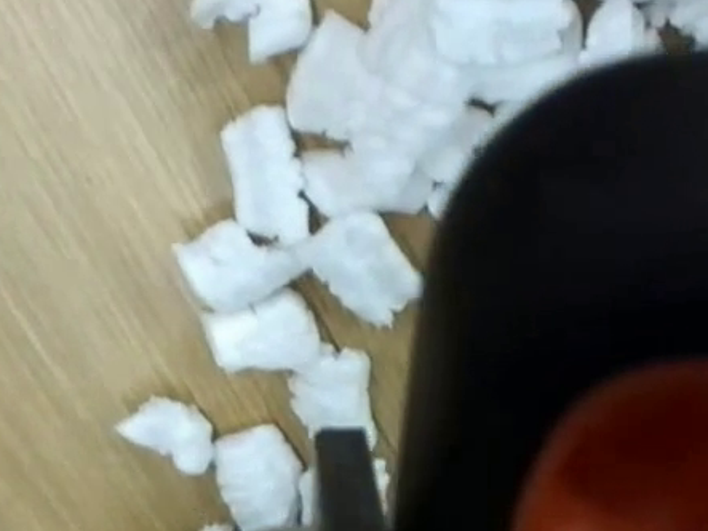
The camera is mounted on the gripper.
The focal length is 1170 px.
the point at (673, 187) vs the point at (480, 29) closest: the point at (673, 187)
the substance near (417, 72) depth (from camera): 25 centimetres
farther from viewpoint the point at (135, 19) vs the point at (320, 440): the point at (135, 19)
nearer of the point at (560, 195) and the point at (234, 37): the point at (560, 195)
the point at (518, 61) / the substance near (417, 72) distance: 2 centimetres
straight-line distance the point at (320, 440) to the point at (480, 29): 12 centimetres
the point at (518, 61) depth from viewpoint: 26 centimetres
